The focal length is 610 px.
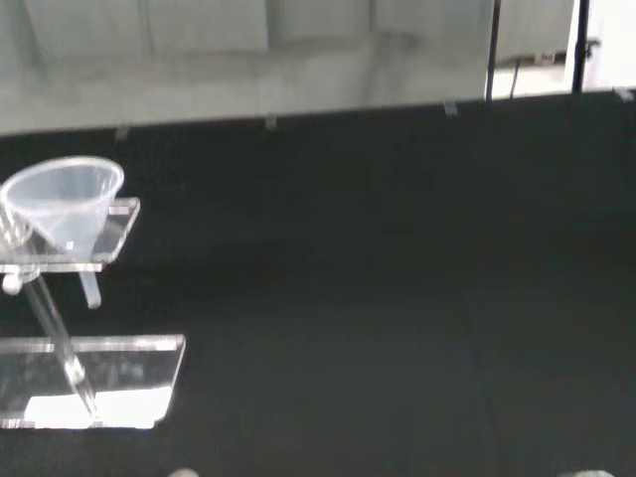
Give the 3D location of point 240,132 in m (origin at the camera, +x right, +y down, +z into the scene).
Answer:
(-0.132, -0.176, 1.002)

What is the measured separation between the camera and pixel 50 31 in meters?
1.28

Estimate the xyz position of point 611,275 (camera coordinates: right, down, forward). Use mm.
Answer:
(321, 40, 676)

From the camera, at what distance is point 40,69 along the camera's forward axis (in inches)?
53.63

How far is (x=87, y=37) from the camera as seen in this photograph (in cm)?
128.9

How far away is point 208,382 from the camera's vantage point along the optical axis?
1.969 feet

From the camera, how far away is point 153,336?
0.65 m

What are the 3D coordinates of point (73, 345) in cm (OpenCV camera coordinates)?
(-26.3, 11.3, 65.0)

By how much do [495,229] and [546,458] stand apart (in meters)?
0.32

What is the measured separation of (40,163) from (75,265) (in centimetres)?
58.7

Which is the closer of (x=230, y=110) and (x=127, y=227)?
(x=127, y=227)

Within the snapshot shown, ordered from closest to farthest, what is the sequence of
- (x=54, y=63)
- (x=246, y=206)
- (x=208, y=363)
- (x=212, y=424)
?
(x=212, y=424) < (x=208, y=363) < (x=246, y=206) < (x=54, y=63)

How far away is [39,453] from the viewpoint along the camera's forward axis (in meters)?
0.55

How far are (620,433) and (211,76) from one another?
1119 mm

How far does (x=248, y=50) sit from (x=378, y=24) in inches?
10.89

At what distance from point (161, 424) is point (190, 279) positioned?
0.20 metres

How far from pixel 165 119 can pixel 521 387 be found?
112.9 cm

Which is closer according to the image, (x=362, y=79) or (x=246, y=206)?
(x=246, y=206)

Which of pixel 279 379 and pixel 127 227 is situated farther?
pixel 279 379

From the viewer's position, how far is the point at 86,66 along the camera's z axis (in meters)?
1.36

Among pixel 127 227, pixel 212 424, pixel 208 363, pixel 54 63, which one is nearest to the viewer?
pixel 127 227

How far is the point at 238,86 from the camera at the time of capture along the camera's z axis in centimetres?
138.6

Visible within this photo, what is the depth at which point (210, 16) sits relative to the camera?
1.25 meters
